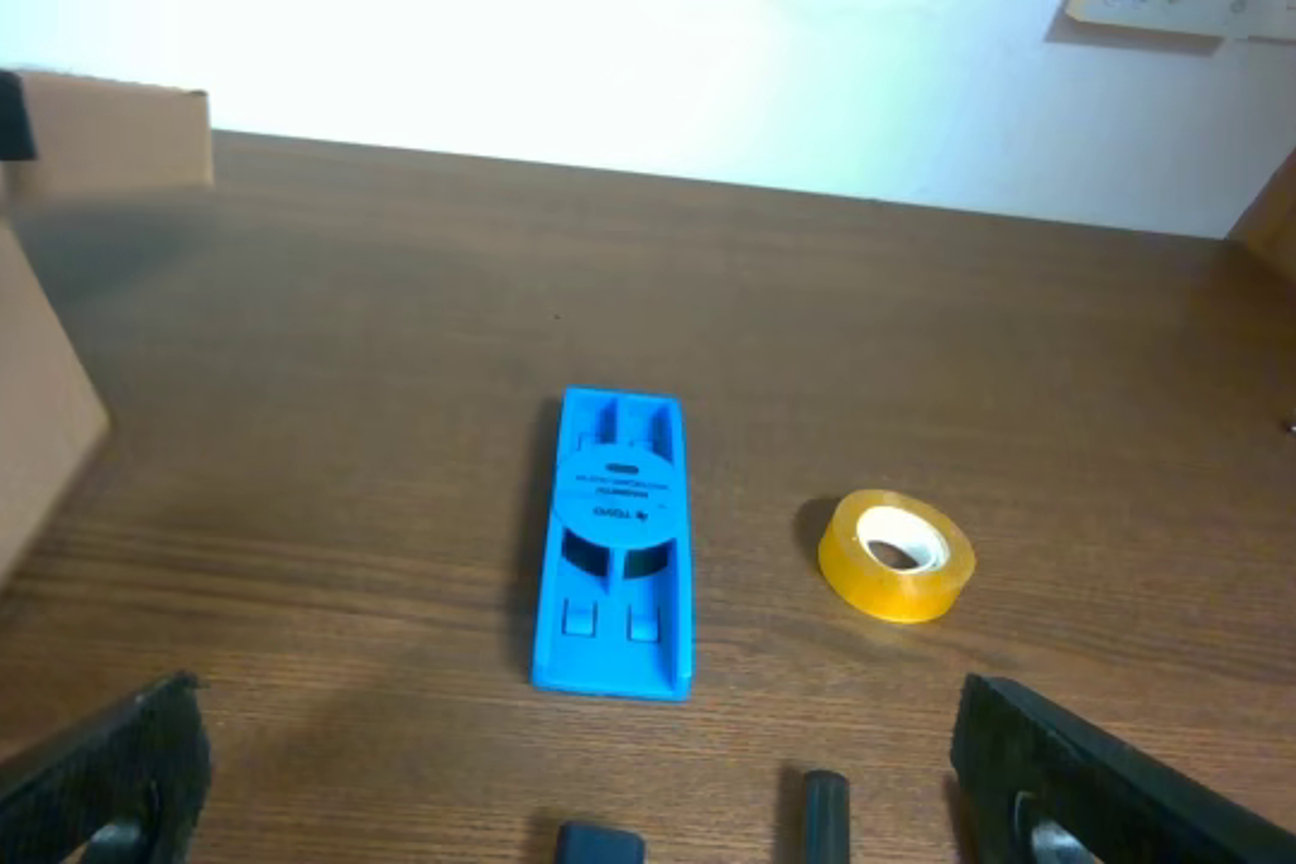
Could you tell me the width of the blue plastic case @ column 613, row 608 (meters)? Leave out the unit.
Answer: 0.052
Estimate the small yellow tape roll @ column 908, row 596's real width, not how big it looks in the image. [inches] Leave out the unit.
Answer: 2.0
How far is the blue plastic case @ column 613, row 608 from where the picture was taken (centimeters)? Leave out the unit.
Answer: 27.7
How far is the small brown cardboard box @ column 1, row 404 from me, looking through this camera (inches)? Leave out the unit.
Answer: 9.6
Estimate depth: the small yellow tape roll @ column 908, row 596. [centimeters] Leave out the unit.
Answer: 29.0
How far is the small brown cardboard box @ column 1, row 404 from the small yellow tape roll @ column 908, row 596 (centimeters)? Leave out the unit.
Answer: 31.6
